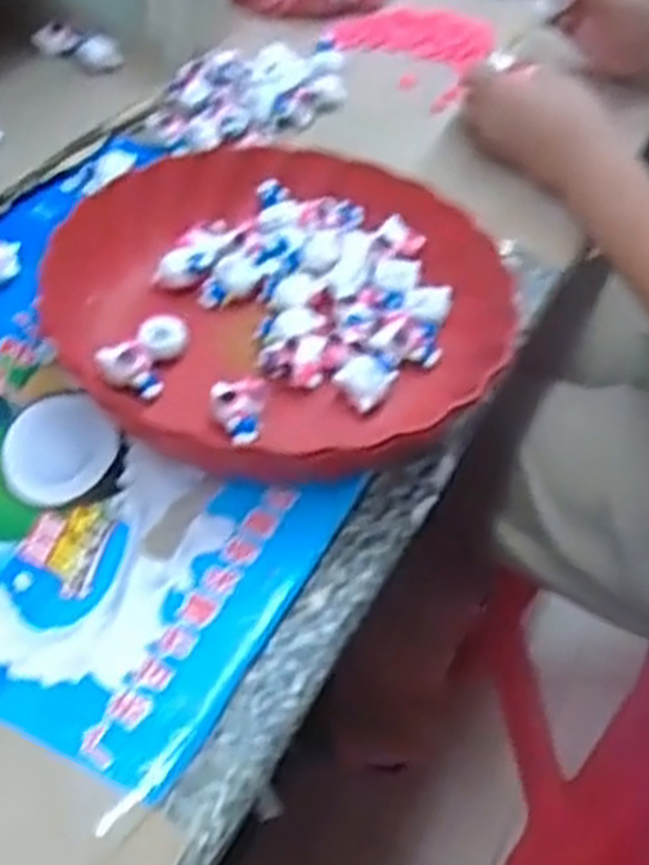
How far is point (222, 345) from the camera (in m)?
0.55
